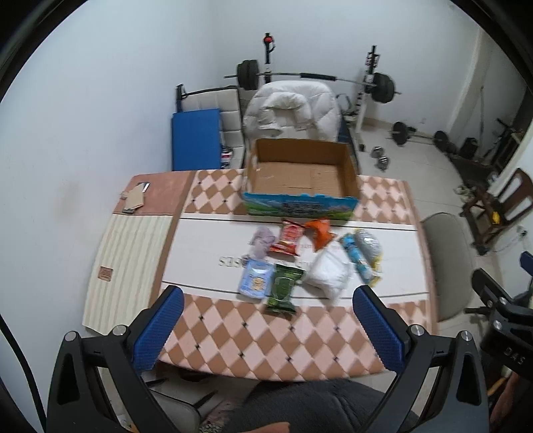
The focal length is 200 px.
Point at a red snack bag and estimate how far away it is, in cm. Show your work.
Position in the image: (291, 230)
Endpoints: (283, 253), (291, 221)
Size in the image = √((291 − 283)² + (253 − 221)²) = 33 px
Real size ≈ 9.6 cm
Distance = focal length × real size / size in the image = 200 × 9.6 / 33 = 58.2 cm
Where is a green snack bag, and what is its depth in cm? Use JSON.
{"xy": [285, 275], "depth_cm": 52.7}
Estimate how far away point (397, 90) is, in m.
1.549
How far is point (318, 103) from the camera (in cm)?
99.3
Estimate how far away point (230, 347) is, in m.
0.446
